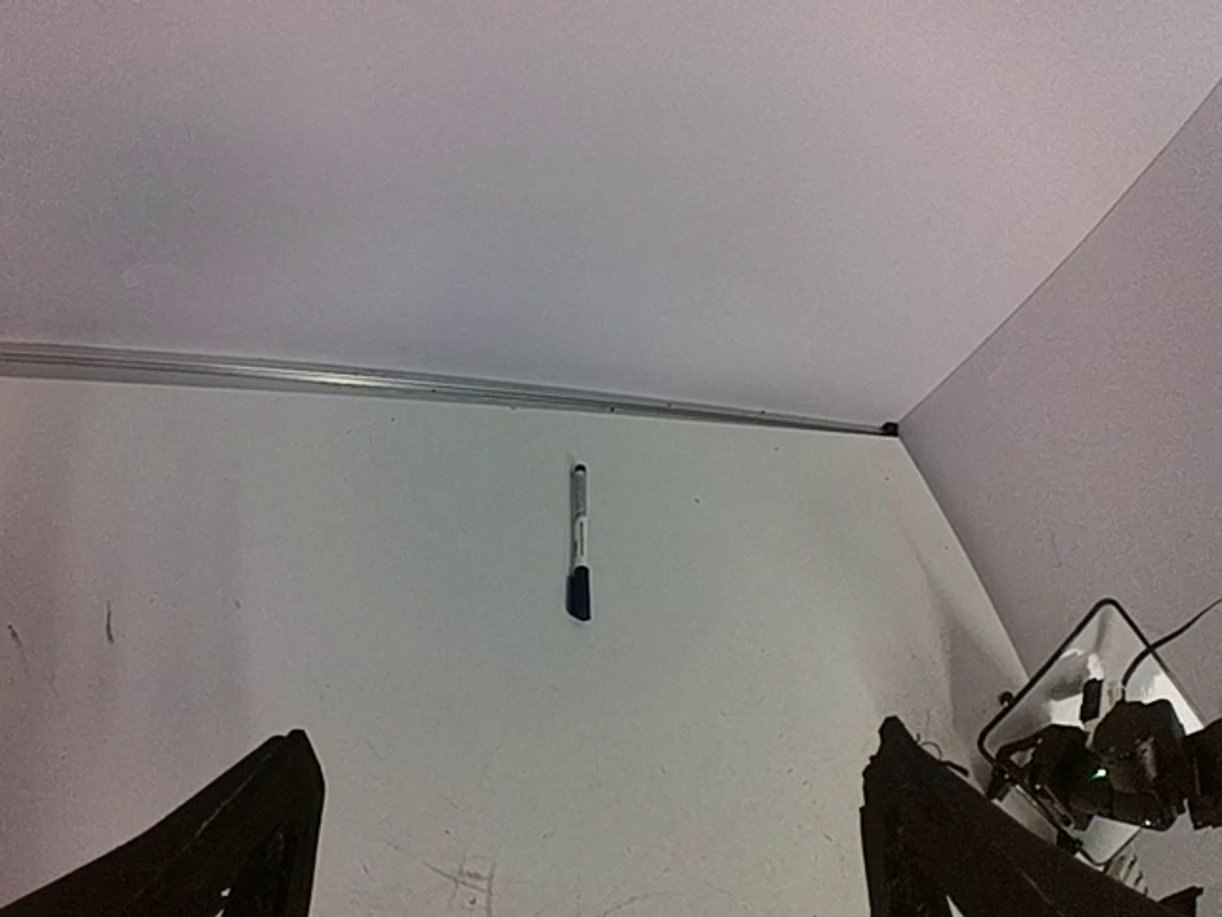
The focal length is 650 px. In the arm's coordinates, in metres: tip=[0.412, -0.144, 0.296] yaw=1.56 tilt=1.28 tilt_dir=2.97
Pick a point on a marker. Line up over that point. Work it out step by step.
Marker: pixel (579, 574)
Where the gripper would land: (343, 888)
Offset right in the image ≈ 0.128 m
Offset up in the image ≈ 0.245 m
Image right, in the arm's axes = (cos(yaw), sin(yaw)) = (cos(1.56), sin(1.56)) = (0.011, 1.000)
Image up, in the arm's axes = (-sin(yaw), cos(yaw)) = (-1.000, 0.011)
Move = offset right × image right + offset up × image up = 0.128 × (0.011, 1.000) + 0.245 × (-1.000, 0.011) = (-0.244, 0.131) m
Goal = tip + move = (0.412, -0.144) + (-0.244, 0.131) = (0.168, -0.013) m
Distance to move = √((-0.244)² + 0.131²) = 0.277 m
Already lined up (within 0.02 m)? 0.277 ≥ 0.02, so no
